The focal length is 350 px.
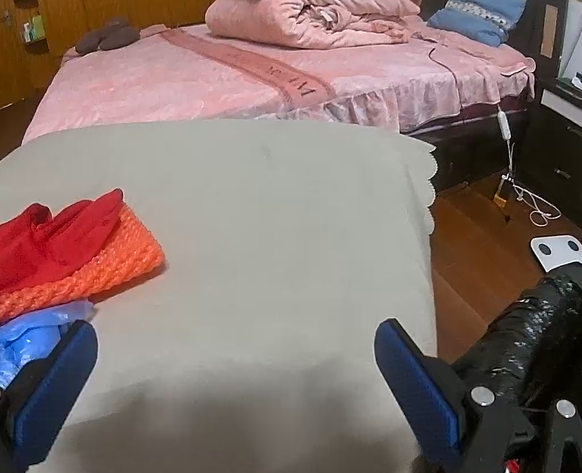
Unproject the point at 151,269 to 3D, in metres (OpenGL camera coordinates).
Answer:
(-0.093, -0.023, -0.218)

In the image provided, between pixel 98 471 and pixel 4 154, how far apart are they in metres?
2.392

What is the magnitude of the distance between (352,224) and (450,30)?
5.132ft

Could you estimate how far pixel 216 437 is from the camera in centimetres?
14.8

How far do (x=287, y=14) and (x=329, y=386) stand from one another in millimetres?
1054

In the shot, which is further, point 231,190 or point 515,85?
point 515,85

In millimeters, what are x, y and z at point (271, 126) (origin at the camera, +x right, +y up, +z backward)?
(-20, 130, -395)

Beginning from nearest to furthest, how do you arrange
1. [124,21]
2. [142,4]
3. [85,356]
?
1. [85,356]
2. [124,21]
3. [142,4]

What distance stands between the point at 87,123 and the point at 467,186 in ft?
4.233

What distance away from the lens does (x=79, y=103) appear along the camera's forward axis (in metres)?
0.703

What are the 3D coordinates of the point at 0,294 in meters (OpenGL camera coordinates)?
(-0.180, -0.039, -0.158)

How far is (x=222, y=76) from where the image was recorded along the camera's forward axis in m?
0.793

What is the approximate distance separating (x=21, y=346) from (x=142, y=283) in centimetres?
9.7

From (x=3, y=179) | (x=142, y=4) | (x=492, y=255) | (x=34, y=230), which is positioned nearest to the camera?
(x=34, y=230)

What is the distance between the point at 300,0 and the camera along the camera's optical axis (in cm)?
90.7

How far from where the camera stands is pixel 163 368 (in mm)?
176

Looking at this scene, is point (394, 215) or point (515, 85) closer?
point (394, 215)

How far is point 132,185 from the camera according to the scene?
12.30 inches

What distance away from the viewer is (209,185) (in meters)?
0.311

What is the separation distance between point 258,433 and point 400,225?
196 mm

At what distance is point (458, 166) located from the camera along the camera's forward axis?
45.08 inches

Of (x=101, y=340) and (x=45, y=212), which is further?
(x=45, y=212)

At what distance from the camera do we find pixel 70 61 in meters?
1.317
